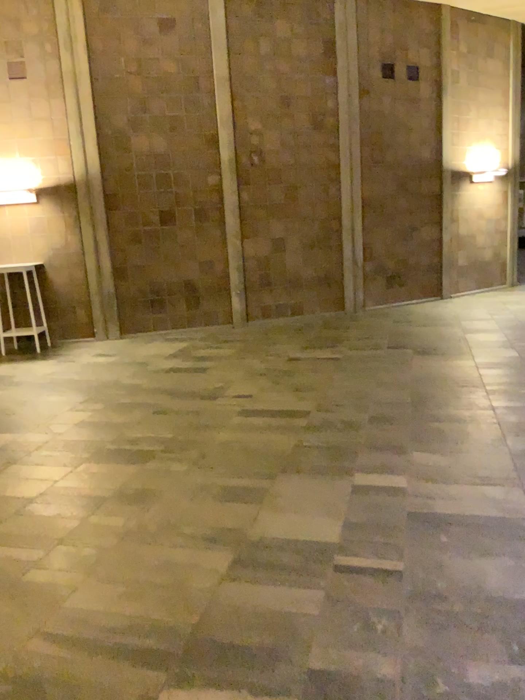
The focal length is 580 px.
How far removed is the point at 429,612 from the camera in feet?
7.23

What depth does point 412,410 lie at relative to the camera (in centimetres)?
453

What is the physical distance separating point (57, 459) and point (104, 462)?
36cm

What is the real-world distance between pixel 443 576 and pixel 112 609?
136cm

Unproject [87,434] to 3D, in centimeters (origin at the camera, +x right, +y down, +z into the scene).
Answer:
(-134, 71, 447)

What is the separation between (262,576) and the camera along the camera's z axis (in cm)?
249

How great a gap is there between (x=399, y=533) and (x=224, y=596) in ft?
2.98

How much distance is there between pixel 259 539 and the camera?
110 inches

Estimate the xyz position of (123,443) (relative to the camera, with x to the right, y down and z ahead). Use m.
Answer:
(-1.01, 0.74, 4.25)

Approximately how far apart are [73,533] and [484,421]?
286 centimetres

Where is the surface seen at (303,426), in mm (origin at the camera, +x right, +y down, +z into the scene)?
(318, 636, 4395)

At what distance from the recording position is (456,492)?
10.3ft

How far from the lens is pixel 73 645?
2.14 meters

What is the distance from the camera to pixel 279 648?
2.08 metres

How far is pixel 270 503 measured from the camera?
3.16 meters

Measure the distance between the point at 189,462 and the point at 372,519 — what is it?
1.38m

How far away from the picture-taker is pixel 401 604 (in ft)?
7.42
